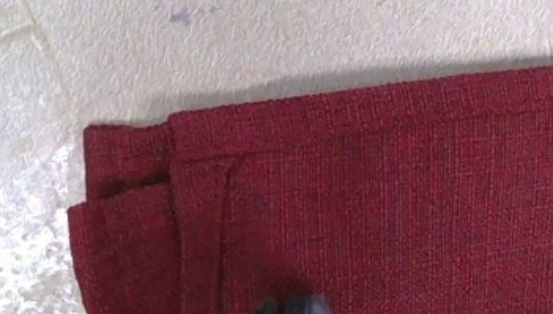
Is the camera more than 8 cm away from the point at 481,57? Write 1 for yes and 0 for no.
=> 1
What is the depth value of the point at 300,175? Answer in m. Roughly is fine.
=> Its depth is about 0.15 m.
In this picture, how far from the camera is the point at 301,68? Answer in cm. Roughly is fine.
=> About 14 cm.
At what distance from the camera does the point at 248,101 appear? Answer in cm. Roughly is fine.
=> Roughly 15 cm from the viewpoint.
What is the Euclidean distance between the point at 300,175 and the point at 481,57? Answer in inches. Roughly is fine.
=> My estimate is 2 in.
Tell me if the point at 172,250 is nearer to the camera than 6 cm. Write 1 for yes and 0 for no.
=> 0
